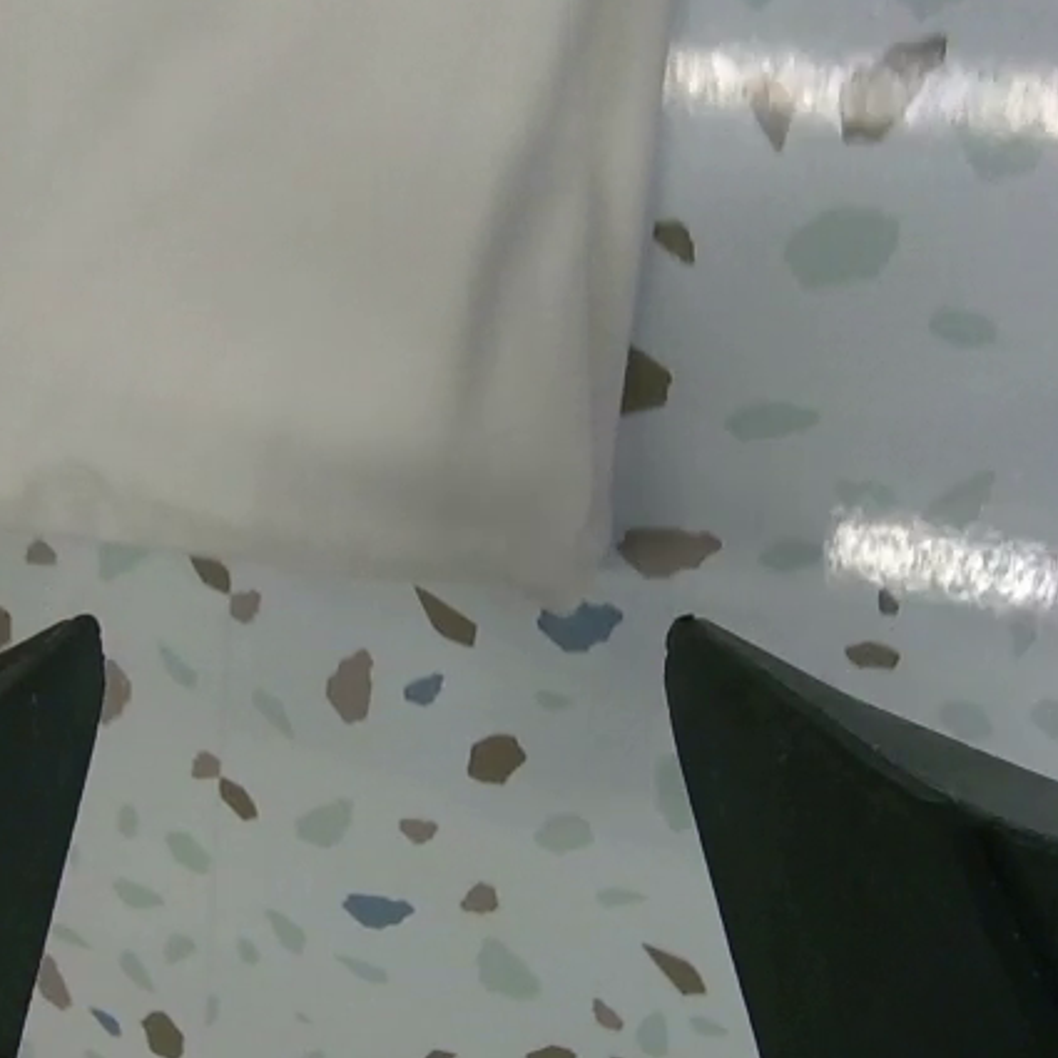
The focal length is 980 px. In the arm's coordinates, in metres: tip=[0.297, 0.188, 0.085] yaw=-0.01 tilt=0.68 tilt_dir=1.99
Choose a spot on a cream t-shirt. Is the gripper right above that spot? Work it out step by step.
Cream t-shirt: pixel (123, 240)
Going straight down, the gripper lands at: (495, 519)
Gap right in the image ~ -0.090 m
Gap up in the image ~ 0.061 m
Image right, in the arm's axes = (cos(yaw), sin(yaw)) = (cos(-0.01), sin(-0.01)) = (1.000, -0.010)
Image up, in the arm's axes = (-sin(yaw), cos(yaw)) = (0.010, 1.000)
Move = gap right * image right + gap up * image up = -0.090 * (1.000, -0.010) + 0.061 * (0.010, 1.000) = (-0.089, 0.062) m
Goal = tip + move = (0.297, 0.188) + (-0.089, 0.062) = (0.208, 0.250) m
Distance to move = sqrt((-0.089)**2 + 0.062**2) = 0.108 m
Lined up (within 0.02 m)? 0.108 >= 0.02, so no
